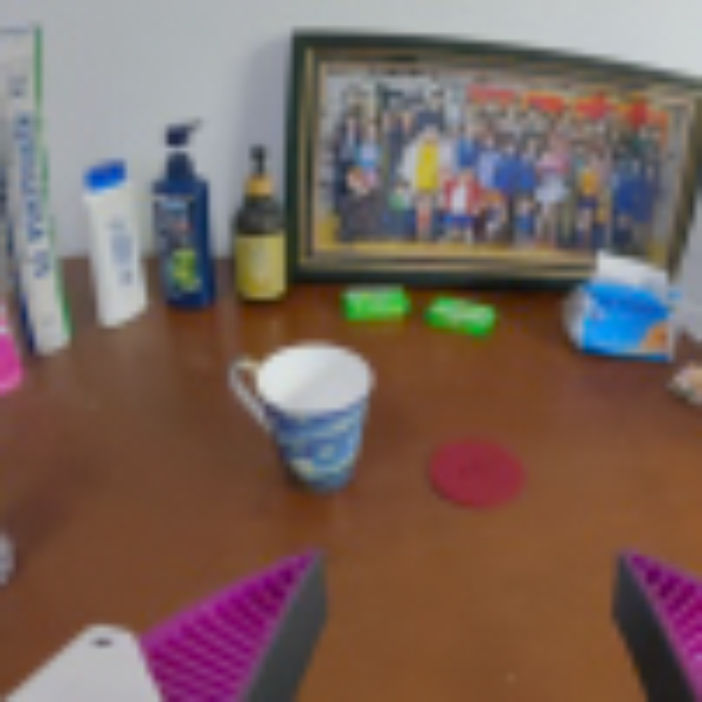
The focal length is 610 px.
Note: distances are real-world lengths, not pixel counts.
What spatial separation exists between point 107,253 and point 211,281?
14.8 centimetres

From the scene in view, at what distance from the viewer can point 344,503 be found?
520 mm

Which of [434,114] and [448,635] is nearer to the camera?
[448,635]

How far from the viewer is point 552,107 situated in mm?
754

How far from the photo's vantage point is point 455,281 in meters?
0.844

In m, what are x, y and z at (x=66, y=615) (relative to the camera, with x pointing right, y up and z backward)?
(-0.237, -0.205, -0.408)

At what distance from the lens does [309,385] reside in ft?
1.765

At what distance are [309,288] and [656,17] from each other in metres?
0.651

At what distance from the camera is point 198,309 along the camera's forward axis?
0.796m

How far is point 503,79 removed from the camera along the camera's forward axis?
29.29 inches

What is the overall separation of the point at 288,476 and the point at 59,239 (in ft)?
2.138

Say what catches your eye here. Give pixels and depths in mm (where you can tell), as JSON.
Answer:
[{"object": "round wooden desk", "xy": [462, 587], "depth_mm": 444}, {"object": "mug", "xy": [309, 406]}, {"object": "round bench", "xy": [531, 601], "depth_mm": 428}]

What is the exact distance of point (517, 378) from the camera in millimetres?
677

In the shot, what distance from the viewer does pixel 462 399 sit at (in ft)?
2.120

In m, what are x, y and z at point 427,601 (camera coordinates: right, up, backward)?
(0.052, -0.191, -0.434)

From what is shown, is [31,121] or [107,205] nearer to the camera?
[31,121]

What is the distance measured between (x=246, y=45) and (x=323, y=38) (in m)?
0.130

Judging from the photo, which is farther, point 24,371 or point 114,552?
point 24,371
